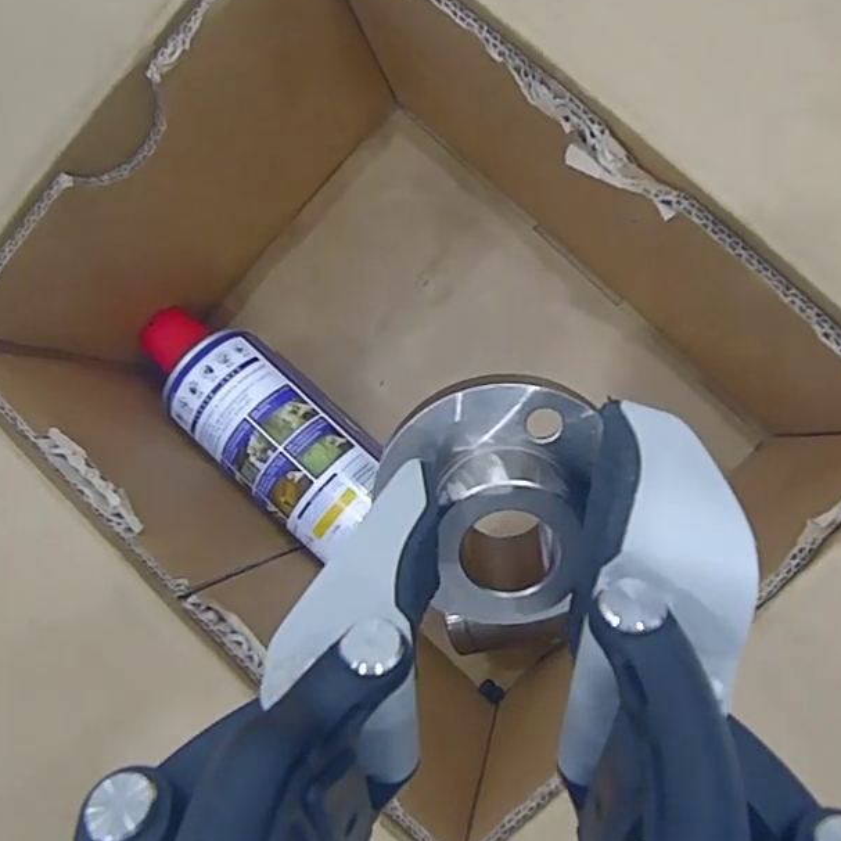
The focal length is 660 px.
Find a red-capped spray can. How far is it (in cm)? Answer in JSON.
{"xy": [263, 428], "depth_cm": 33.5}
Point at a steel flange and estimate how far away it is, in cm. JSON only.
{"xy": [482, 435], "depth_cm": 13.5}
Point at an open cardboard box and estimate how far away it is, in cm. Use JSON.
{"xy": [790, 216], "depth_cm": 21.0}
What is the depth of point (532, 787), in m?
0.250
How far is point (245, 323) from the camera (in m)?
0.401
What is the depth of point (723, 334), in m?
0.299
